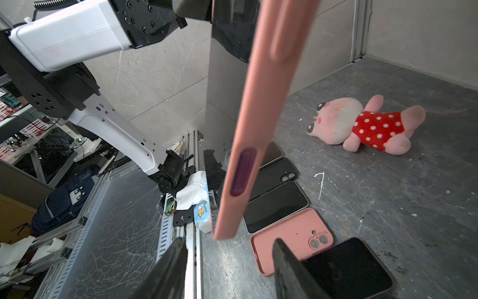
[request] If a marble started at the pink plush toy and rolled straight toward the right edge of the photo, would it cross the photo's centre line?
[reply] No
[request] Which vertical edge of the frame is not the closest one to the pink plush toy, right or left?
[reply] Left
